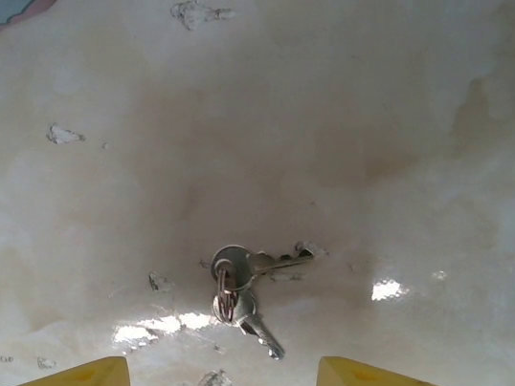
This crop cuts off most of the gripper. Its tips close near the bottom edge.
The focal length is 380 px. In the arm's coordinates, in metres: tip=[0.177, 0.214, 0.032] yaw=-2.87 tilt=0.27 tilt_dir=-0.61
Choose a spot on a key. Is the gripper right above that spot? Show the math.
Key: pixel (235, 265)
Going straight down, the gripper lands at: (237, 323)
Error right in the picture ≈ -0.001 m
Error up in the picture ≈ 0.019 m
Picture right, in the arm's axes = (cos(yaw), sin(yaw)) = (cos(-2.87), sin(-2.87)) = (-0.963, -0.268)
Picture up, in the arm's axes = (-sin(yaw), cos(yaw)) = (0.268, -0.963)
Move = error right · picture right + error up · picture up = -0.001 · (-0.963, -0.268) + 0.019 · (0.268, -0.963) = (0.006, -0.018) m
New position = tip + move = (0.177, 0.214) + (0.006, -0.018) = (0.183, 0.196) m
Length of the move = √(0.006² + (-0.018)²) = 0.019 m
Lined up (within 0.02 m)? 0.019 < 0.02, so yes
